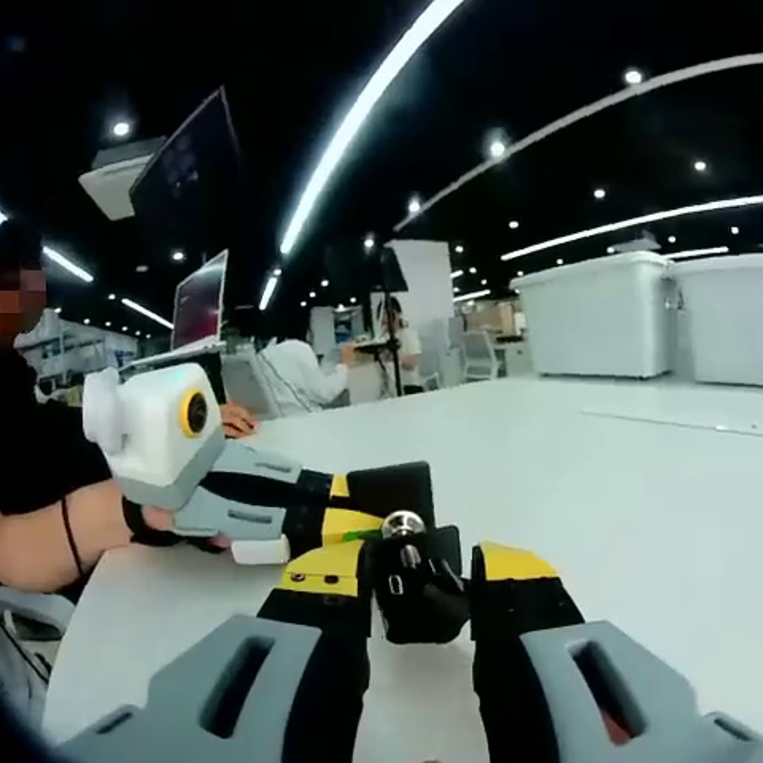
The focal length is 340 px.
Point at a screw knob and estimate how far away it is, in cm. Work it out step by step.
Position in the image: (404, 523)
Opposite edges: (382, 526), (422, 520)
Size in pixels = √((422 − 382)² + (526 − 520)²) = 40 px
Physical size ≈ 2.0 cm
Distance = focal length × physical size / size in pixels = 340 × 2.0 / 40 = 17.0 cm
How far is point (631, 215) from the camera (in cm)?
383.7
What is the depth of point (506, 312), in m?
3.912
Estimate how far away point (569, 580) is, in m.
0.136
